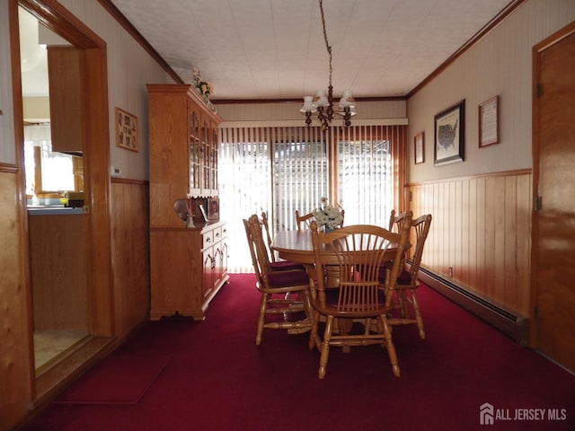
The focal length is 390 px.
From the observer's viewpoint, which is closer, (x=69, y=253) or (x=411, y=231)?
(x=69, y=253)

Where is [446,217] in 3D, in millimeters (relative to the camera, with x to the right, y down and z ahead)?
(1758, 25, 4371)

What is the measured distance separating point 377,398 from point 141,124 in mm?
3027

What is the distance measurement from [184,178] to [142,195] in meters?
0.42

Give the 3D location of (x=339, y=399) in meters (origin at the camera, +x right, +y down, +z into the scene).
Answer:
(0.28, 1.00, 2.14)

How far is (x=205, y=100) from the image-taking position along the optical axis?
421cm

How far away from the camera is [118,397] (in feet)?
7.17

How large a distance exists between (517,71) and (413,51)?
50.6 inches

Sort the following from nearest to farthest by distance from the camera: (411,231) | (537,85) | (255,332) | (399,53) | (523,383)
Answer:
1. (523,383)
2. (537,85)
3. (255,332)
4. (399,53)
5. (411,231)

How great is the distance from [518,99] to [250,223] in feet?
7.34

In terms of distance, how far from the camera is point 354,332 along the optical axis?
307cm

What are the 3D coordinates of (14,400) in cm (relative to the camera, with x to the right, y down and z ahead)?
(-131, 89, 189)

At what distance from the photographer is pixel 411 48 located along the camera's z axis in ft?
12.9

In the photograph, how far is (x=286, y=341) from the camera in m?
3.01

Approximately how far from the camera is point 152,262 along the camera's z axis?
11.6ft

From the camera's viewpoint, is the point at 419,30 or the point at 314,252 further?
the point at 419,30

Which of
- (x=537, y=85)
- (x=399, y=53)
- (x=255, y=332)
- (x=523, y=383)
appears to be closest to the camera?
(x=523, y=383)

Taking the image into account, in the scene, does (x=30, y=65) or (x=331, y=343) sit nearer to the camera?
(x=331, y=343)

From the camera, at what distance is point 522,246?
9.71 feet

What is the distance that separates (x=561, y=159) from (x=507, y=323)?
1.30 meters

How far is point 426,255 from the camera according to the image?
5.00 m

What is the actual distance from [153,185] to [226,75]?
1.89m

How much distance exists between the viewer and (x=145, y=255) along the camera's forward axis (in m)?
3.65
